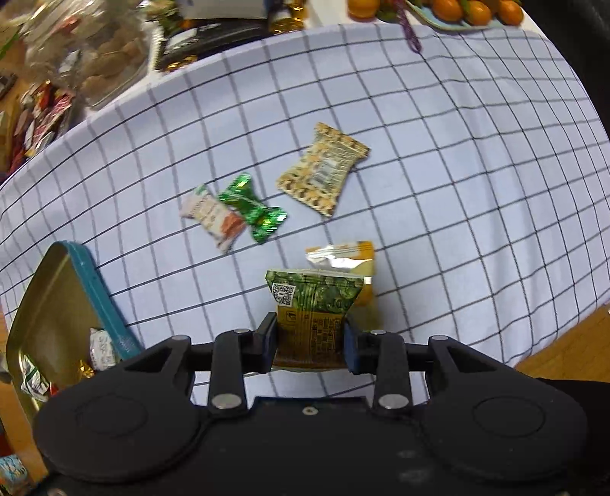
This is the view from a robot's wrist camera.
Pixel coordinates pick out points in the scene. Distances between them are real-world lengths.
Input: I'm wondering how far pixel [344, 118] is from pixel [144, 274].
Output: About 9.6 inches.
Input: Based on this photo, what's the distance between pixel [241, 314] and pixel [245, 100]?
Output: About 8.1 inches.
Input: What depth does the camera see pixel [344, 118] at?
Output: About 9.6 inches.
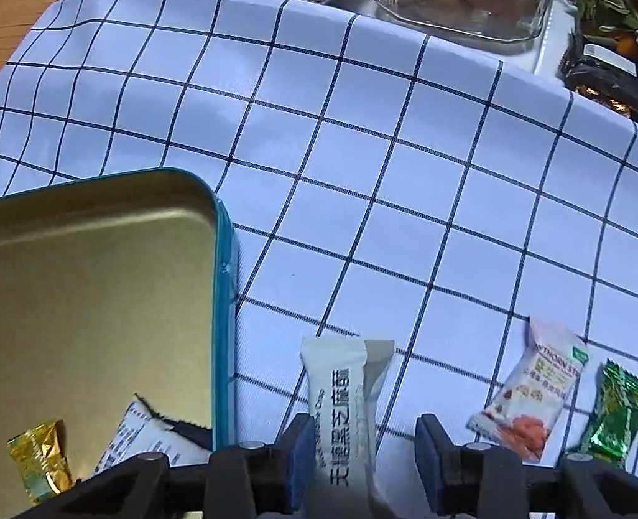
Input: I'm wondering how far pixel [527, 194] is from pixel [257, 320].
Output: About 6.0 inches.
Input: Based on this photo, what's the distance between pixel [313, 9] and pixel [500, 42]?
Output: About 5.4 inches.
Input: What depth does the camera see pixel [257, 320] at?
Output: About 8.5 inches.
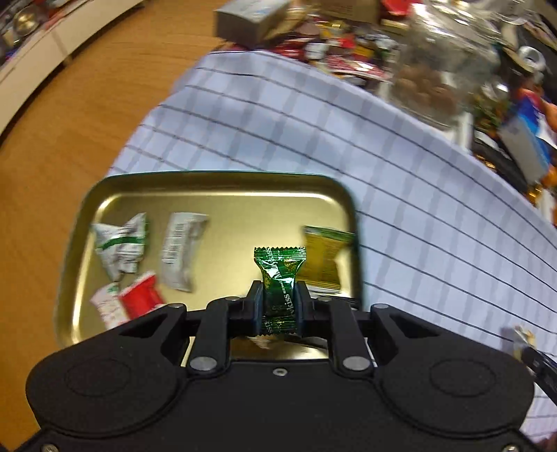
Input: I'm wondering how far pixel [94, 95] is from pixel [93, 101].
Output: About 1.7 inches.
Input: Based on this photo, what's the distance between pixel [411, 276] and pixel [320, 170]?
Output: About 6.1 inches.
Input: What depth does the camera see pixel [94, 95] at?
Output: About 30.8 inches.
